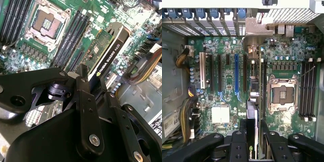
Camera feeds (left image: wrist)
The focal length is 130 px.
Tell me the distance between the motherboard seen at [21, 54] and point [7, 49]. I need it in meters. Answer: 0.031
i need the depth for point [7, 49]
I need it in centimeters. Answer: 30.8
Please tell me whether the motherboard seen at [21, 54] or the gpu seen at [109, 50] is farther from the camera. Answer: motherboard
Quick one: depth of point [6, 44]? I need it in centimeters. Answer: 30.0
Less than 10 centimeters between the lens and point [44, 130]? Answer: yes
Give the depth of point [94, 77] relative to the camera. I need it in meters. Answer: 0.133
